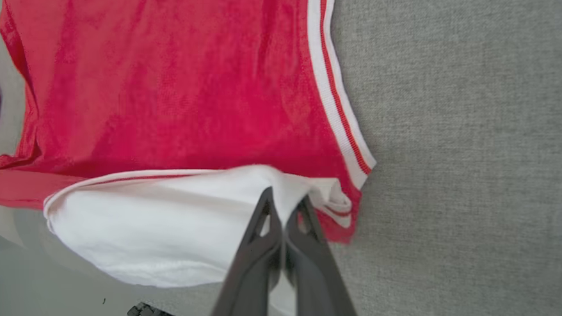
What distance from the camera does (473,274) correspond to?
0.142 m

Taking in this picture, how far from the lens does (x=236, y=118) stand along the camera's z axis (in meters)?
0.204

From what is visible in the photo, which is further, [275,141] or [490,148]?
[275,141]

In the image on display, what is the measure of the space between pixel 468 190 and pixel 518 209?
0.066 feet

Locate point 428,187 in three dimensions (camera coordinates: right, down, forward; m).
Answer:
(0.071, 0.014, 0.151)

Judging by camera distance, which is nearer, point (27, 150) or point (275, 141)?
point (275, 141)

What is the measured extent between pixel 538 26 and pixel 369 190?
0.335 ft

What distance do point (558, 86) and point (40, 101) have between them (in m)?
0.405

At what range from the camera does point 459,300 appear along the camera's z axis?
0.145 m

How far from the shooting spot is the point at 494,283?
138 mm

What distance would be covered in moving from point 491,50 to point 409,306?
127 millimetres

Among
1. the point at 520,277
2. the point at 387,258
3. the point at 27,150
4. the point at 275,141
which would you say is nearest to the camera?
the point at 520,277

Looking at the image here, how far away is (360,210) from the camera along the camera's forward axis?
0.554ft

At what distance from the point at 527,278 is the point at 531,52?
97 mm

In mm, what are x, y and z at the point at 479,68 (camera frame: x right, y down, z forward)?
(89, -40, 142)

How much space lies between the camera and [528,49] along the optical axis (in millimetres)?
133

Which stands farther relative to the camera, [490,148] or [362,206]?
[362,206]

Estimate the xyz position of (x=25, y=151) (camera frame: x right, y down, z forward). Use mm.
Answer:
(-279, -7, 338)

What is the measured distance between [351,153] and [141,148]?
0.170 meters

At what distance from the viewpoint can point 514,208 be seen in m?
0.134

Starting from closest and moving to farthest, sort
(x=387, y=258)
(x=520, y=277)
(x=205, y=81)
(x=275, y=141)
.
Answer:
(x=520, y=277) → (x=387, y=258) → (x=275, y=141) → (x=205, y=81)

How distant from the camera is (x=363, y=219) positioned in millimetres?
168

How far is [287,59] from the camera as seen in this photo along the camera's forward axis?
0.186 metres
